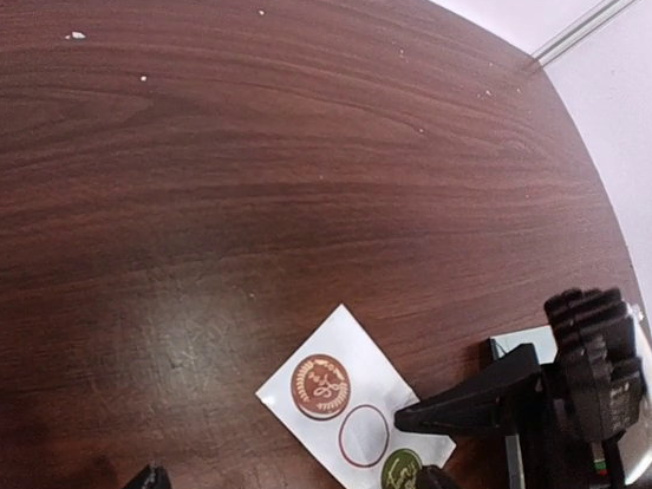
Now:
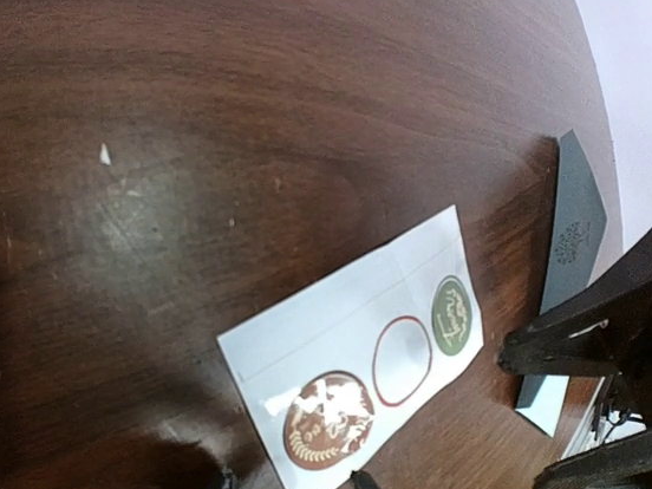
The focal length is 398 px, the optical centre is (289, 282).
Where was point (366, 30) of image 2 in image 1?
[314, 330]
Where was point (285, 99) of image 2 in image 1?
[250, 417]
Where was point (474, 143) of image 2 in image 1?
[426, 376]
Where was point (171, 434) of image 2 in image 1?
out of view
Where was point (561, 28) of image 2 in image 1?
[549, 166]
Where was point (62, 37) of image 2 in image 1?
[107, 408]
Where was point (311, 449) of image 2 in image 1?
out of view
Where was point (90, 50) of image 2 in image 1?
[125, 414]
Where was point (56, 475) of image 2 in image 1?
out of view
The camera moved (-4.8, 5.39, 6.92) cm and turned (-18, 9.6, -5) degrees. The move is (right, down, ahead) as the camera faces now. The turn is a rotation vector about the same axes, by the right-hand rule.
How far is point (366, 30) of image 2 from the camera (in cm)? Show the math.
Same point in image 1: (314, 330)
Lens distortion: too large to triangulate
Depth ≈ 12.4 cm
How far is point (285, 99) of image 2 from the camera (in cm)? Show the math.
Same point in image 1: (250, 417)
Lens distortion: too large to triangulate
Depth ≈ 10.4 cm
